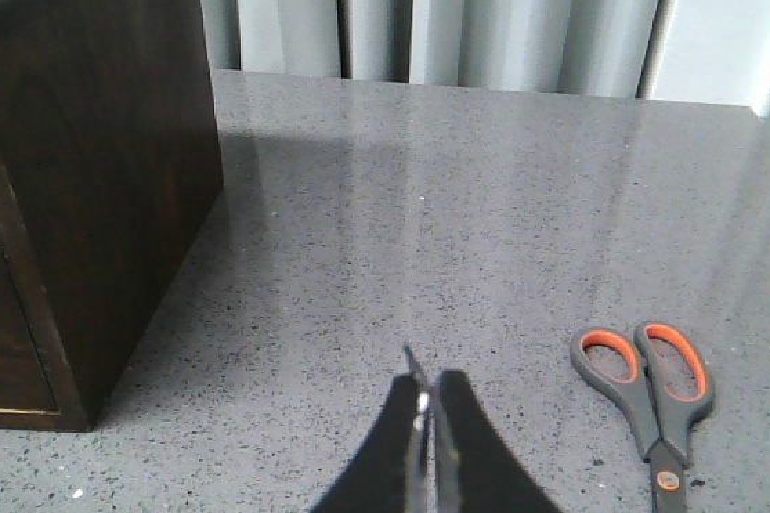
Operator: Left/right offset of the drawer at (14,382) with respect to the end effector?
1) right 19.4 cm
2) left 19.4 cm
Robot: 2)
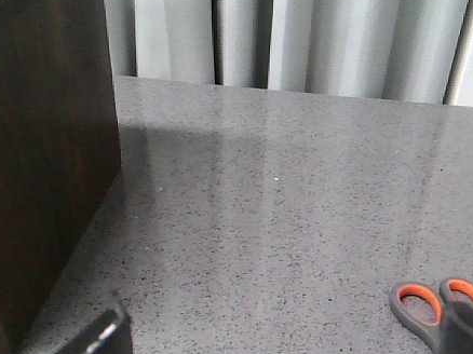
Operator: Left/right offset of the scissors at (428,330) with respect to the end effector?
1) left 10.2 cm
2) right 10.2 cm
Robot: 2)
